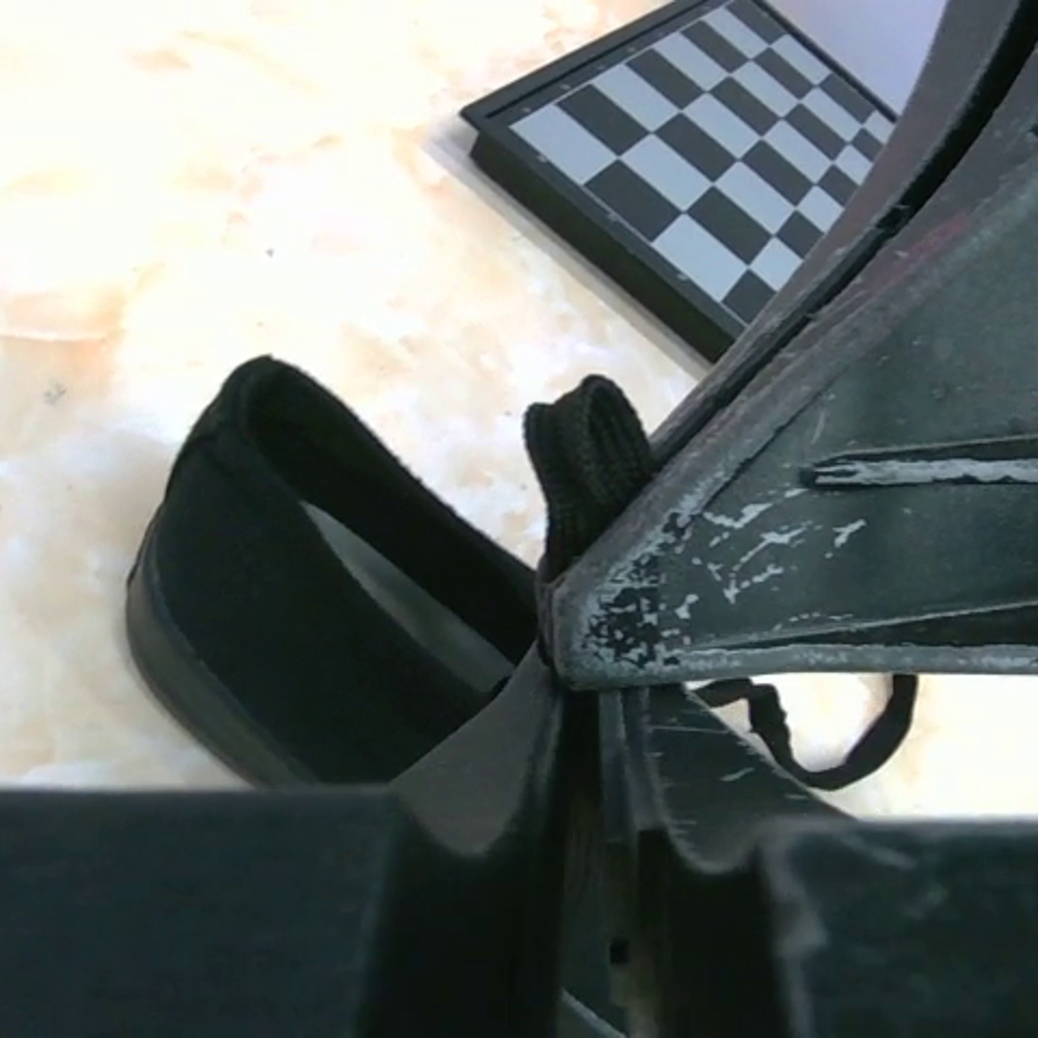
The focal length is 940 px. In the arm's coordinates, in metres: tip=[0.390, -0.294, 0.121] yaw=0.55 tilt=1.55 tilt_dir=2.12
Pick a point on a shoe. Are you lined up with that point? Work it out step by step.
Shoe: at (329, 615)
Spot straight below the gripper: (596, 640)
Error right in the image ≈ -0.035 m
Error up in the image ≈ 0.024 m
Image right, in the arm's axes = (cos(yaw), sin(yaw)) = (cos(0.55), sin(0.55)) = (0.853, 0.523)
Image up, in the arm's axes = (-sin(yaw), cos(yaw)) = (-0.523, 0.853)
Move = error right · image right + error up · image up = -0.035 · (0.853, 0.523) + 0.024 · (-0.523, 0.853) = (-0.042, 0.002) m
New position = tip + move = (0.390, -0.294) + (-0.042, 0.002) = (0.348, -0.292) m
Length of the move = √((-0.042)² + 0.002²) = 0.042 m
Lined up (within 0.02 m)? 0.042 ≥ 0.02, so no
